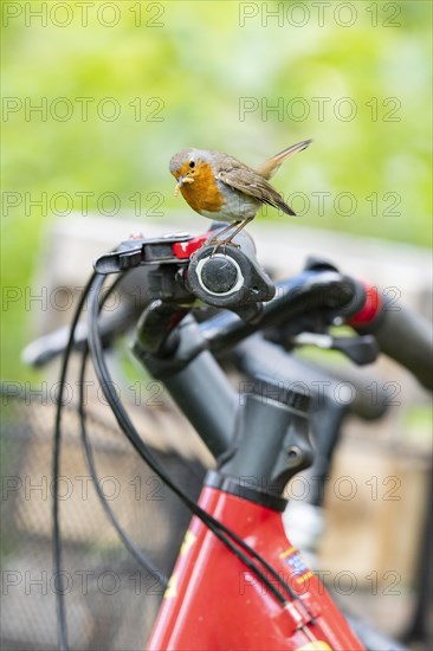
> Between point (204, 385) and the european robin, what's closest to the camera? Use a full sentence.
In the depth comparison of point (204, 385) and the european robin, the closer one is the european robin.
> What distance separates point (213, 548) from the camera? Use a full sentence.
From the viewpoint of this photo, point (213, 548) is 1.72 m away.
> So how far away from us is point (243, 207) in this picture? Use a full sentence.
The photo places point (243, 207) at a depth of 1.57 m.
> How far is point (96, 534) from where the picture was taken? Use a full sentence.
Relative to the camera, point (96, 534) sits at a depth of 2.25 m.
